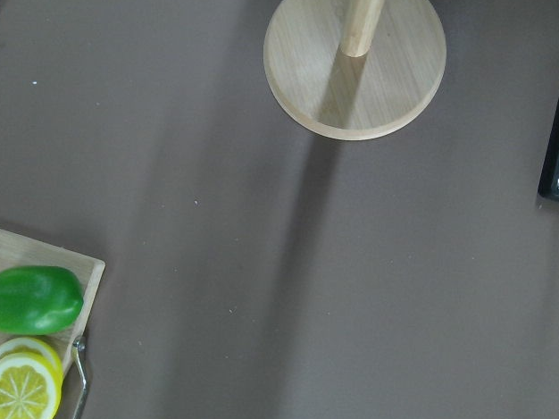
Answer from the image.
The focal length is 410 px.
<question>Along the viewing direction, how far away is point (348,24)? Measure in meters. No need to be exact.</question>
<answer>0.29 meters</answer>
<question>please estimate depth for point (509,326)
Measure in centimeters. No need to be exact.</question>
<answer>31 centimeters</answer>
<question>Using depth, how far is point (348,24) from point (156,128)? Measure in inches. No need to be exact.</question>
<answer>7 inches</answer>
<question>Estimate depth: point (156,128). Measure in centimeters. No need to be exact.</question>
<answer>35 centimeters</answer>
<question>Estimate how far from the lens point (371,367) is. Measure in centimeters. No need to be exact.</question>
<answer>31 centimeters</answer>
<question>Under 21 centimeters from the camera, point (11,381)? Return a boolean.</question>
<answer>false</answer>
